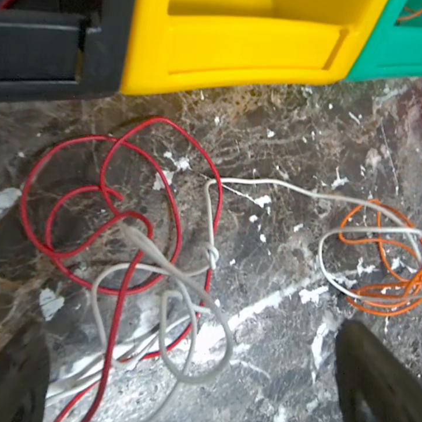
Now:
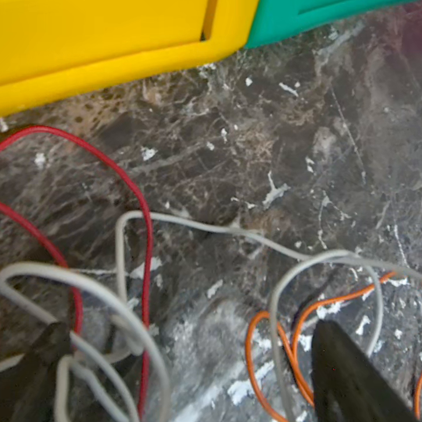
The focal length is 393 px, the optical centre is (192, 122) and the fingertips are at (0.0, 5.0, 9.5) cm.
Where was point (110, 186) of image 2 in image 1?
[249, 146]
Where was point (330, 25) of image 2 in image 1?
[386, 82]
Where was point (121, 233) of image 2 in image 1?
[252, 175]
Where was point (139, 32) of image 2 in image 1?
[298, 58]
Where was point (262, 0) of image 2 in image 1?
[360, 55]
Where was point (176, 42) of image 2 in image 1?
[311, 68]
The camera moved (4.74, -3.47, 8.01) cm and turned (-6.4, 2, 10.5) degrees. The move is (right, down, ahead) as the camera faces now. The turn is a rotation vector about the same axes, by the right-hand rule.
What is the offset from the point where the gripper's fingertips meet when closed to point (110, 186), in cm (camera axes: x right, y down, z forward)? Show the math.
In image 1: (249, 146)
Lens distortion: small
Without the rotation = (249, 146) rotated by (6.4, -2, -10.5) degrees = (235, 93)
Disparity in x = 235 - 110 = 125 px
Pixels from centre = 235 - 192 = 43 px
Depth = (focal length × move right - pixels from centre × move ahead) / disparity = (393 × 4.74 - 43 × 8.01) / 125 = (1862.82 - 344.43) / 125 = 1518.39 / 125 = 12.1 cm
Right of the camera = (x - centre x) × depth / focal length = (110 - 192) × 12.1 / 393 = -2.5 cm
Down from the camera = (y - centre y) × depth / focal length = (186 - 122) × 12.1 / 393 = 2.0 cm
Offset = (right, down, depth) - fingertips = (-2.5, 2.0, 12.1) - (0.0, 5.0, 9.5) = (-2.5, -3.0, 2.6) cm
Would closing now pinch that exact spot? no
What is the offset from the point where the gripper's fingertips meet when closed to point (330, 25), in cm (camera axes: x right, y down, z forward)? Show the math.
In image 1: (386, 82)
Lens distortion: small
Without the rotation = (386, 82) rotated by (6.4, -2, -10.5) degrees = (359, 4)
Disparity in x = 359 - 330 = 29 px
Pixels from centre = 359 - 192 = 167 px
Depth = (focal length × move right - pixels from centre × move ahead) / disparity = (393 × 4.74 - 167 × 8.01) / 29 = (1862.82 - 1337.67) / 29 = 525.15 / 29 = 18.1 cm
Right of the camera ≈ 6.4 cm
Down from the camera ≈ -4.1 cm
Offset = (right, down, depth) - fingertips = (6.4, -4.1, 18.1) - (0.0, 5.0, 9.5) = (6.4, -9.1, 8.6) cm
Would closing now pinch that exact spot? no
